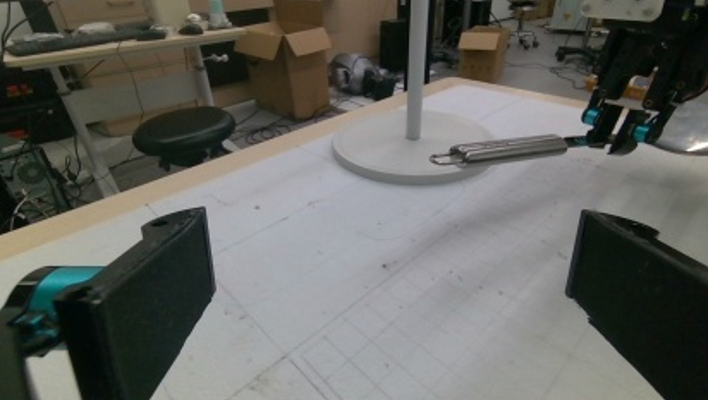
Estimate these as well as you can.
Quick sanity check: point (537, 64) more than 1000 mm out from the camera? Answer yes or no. yes
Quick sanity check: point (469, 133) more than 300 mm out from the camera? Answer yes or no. yes
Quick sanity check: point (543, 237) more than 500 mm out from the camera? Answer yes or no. no
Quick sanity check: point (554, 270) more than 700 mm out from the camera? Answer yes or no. no
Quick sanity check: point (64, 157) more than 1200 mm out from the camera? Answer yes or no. yes
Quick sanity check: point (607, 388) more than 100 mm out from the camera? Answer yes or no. yes
